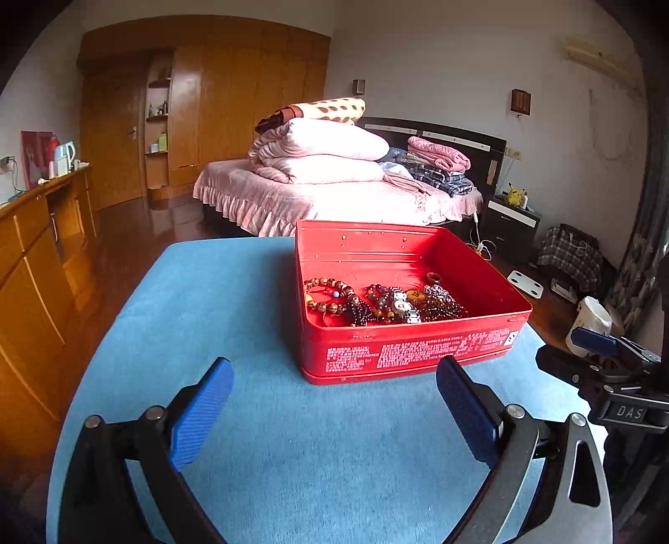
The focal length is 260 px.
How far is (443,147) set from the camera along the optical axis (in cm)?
153.2

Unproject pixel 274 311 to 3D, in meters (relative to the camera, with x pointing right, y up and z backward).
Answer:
(-0.069, -0.030, -0.293)

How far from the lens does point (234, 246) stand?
1.381 ft

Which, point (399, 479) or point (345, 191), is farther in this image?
point (345, 191)

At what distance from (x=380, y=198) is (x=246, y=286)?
990mm

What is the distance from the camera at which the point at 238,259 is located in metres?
0.388

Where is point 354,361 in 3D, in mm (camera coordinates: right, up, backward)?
(16, -62, -202)

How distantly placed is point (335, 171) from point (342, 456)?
1222 millimetres

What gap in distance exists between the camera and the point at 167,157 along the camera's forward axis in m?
2.373

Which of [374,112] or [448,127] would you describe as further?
[374,112]

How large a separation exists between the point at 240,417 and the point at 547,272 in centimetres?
238.2

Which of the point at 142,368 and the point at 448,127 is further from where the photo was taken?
the point at 448,127

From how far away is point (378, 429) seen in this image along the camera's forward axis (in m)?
0.180

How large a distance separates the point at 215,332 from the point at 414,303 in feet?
0.789

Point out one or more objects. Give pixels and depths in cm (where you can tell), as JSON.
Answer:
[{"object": "wooden cabinet", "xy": [33, 260]}, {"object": "watch", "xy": [401, 307], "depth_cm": 30.3}, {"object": "red tin box", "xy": [418, 347], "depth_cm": 20.6}, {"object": "blue table", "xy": [326, 456], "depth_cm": 15.8}]

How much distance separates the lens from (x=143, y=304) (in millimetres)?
269

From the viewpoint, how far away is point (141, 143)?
227.9cm

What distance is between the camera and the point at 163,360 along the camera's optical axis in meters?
0.207
